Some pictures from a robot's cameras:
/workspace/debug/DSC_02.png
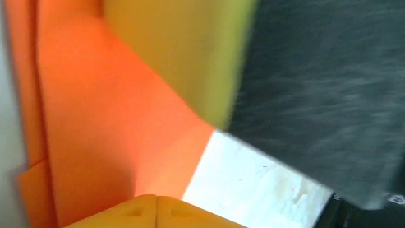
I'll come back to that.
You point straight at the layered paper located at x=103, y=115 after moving 14 millimeters left and 29 millimeters up.
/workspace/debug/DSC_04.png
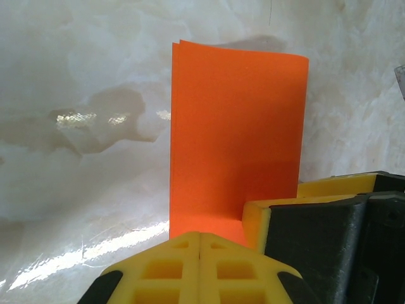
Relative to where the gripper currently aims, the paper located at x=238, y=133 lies 23 millimeters right and 16 millimeters up.
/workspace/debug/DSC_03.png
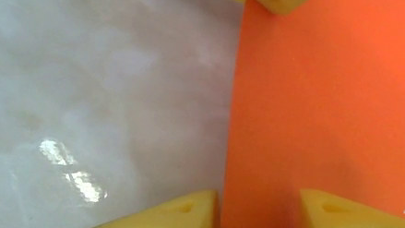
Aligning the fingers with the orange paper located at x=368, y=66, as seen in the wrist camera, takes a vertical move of 12 millimeters up.
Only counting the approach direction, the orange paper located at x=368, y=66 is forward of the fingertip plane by 58 millimeters.
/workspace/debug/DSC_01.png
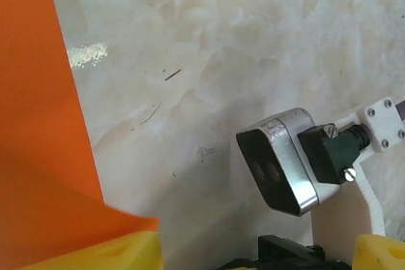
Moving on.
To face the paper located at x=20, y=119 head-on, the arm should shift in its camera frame up.
